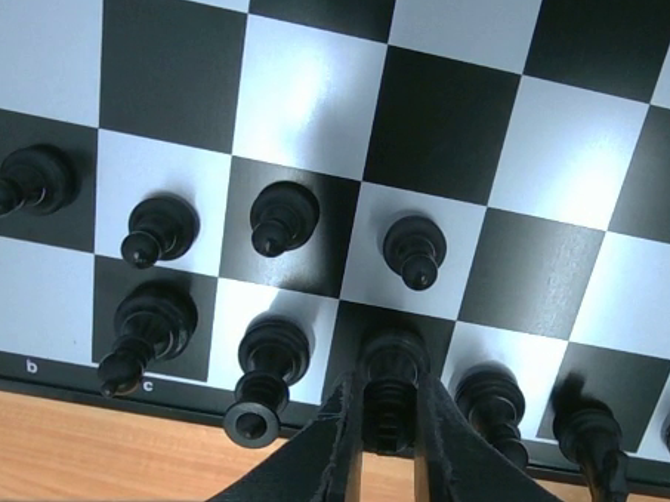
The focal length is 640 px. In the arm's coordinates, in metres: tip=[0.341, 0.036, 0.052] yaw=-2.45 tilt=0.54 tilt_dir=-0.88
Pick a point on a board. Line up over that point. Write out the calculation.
Board: pixel (586, 142)
Going straight down, the gripper lands at: (390, 360)
Error right in the image ≈ 0.046 m
Error up in the image ≈ 0.054 m
Image right, in the arm's axes = (cos(yaw), sin(yaw)) = (cos(-2.45), sin(-2.45)) = (-0.770, -0.638)
Image up, in the arm's axes = (-sin(yaw), cos(yaw)) = (0.638, -0.770)
Move = error right * image right + error up * image up = 0.046 * (-0.770, -0.638) + 0.054 * (0.638, -0.770) = (-0.001, -0.071) m
Target = tip + move = (0.341, 0.036) + (-0.001, -0.071) = (0.340, -0.035) m
Distance to move = sqrt((-0.001)^2 + (-0.071)^2) = 0.071 m
Lined up before moving (within 0.02 m)? 0.071 >= 0.02, so no
